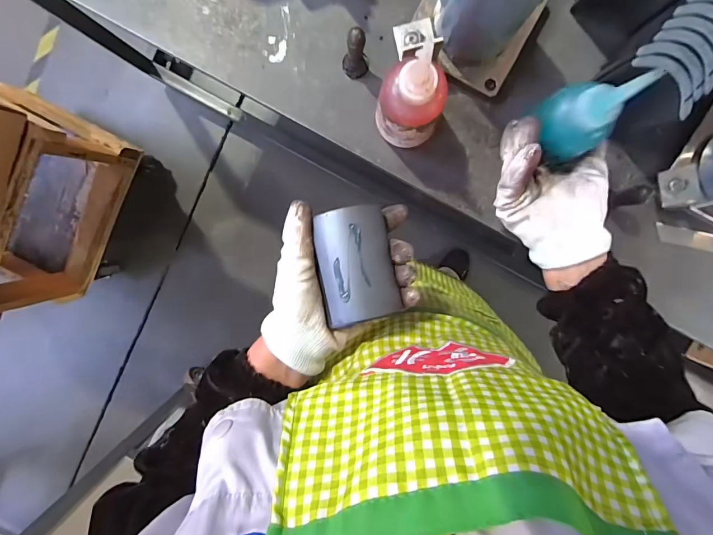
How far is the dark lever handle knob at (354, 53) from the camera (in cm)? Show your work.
Edge pixels: (352, 27), (357, 79)
Physical size: about 5.1 cm
Apparent size = sqrt((357 - 352)^2 + (79 - 27)^2) = 52 px
Focal length: about 390 px
Depth = focal length * physical size / apparent size = 390 * 5.1 / 52 = 38.2 cm
